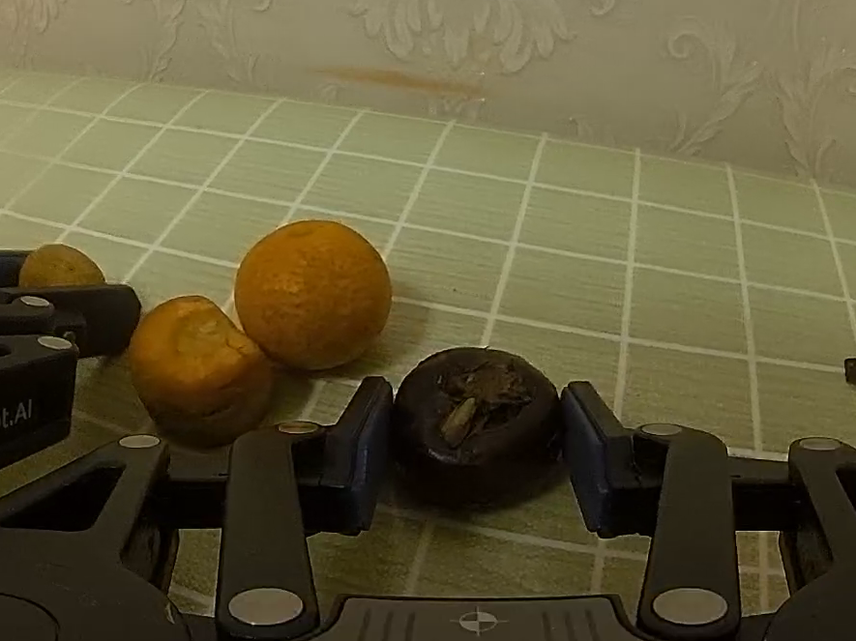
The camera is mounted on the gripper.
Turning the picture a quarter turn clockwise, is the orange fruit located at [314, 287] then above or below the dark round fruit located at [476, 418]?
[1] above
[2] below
1
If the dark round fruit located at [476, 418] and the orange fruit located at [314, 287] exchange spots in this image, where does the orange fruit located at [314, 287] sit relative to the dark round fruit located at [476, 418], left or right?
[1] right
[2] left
1
